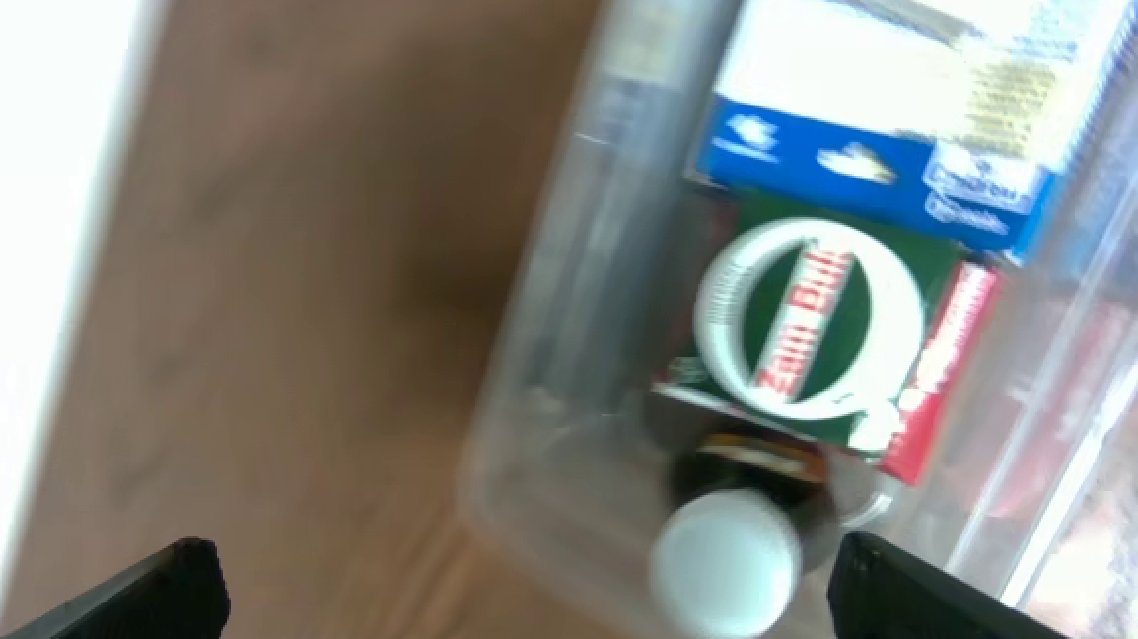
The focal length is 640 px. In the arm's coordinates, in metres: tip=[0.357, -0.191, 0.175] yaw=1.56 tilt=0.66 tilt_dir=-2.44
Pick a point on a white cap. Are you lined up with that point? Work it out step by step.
White cap: at (724, 565)
Spot straight below the gripper: (715, 435)
Offset right in the picture ≈ 0.020 m
Offset up in the picture ≈ -0.017 m
Picture right, in the arm's axes = (cos(yaw), sin(yaw)) = (cos(1.56), sin(1.56)) = (0.011, 1.000)
Picture up, in the arm's axes = (-sin(yaw), cos(yaw)) = (-1.000, 0.011)
Move = offset right · picture right + offset up · picture up = 0.020 · (0.011, 1.000) + (-0.017) · (-1.000, 0.011) = (0.017, 0.020) m
Target = tip + move = (0.357, -0.191) + (0.017, 0.020) = (0.374, -0.171) m
Distance to move = √(0.017² + 0.020²) = 0.026 m
Lined up (within 0.02 m)? 0.026 ≥ 0.02, so no
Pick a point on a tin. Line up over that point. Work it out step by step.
Tin: at (807, 314)
Spot straight below the gripper: (715, 435)
Offset right in the picture ≈ 0.037 m
Offset up in the picture ≈ 0.046 m
Picture right, in the arm's axes = (cos(yaw), sin(yaw)) = (cos(1.56), sin(1.56)) = (0.011, 1.000)
Picture up, in the arm's axes = (-sin(yaw), cos(yaw)) = (-1.000, 0.011)
Move = offset right · picture right + offset up · picture up = 0.037 · (0.011, 1.000) + 0.046 · (-1.000, 0.011) = (-0.046, 0.038) m
Target = tip + move = (0.357, -0.191) + (-0.046, 0.038) = (0.311, -0.153) m
Distance to move = √((-0.046)² + 0.038²) = 0.060 m
Lined up already (within 0.02 m)? 0.060 ≥ 0.02, so no
